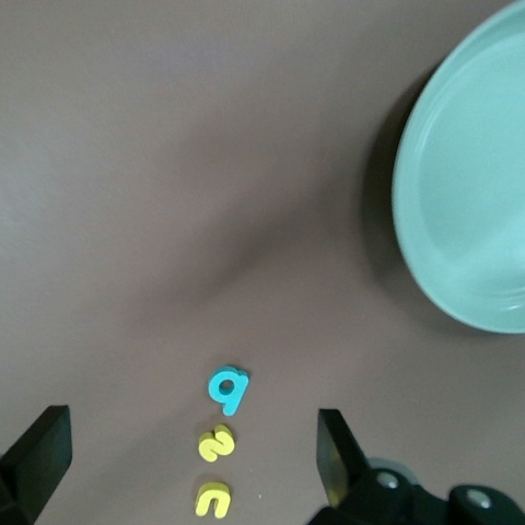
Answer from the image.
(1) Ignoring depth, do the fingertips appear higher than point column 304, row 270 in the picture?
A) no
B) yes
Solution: A)
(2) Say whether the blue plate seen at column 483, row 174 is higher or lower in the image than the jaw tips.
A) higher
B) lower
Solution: A)
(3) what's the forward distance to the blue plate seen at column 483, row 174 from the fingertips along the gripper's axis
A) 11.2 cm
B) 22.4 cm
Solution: A)
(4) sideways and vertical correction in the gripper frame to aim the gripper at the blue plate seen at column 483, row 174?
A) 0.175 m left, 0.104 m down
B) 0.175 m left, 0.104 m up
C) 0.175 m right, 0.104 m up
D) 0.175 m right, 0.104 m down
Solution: C)
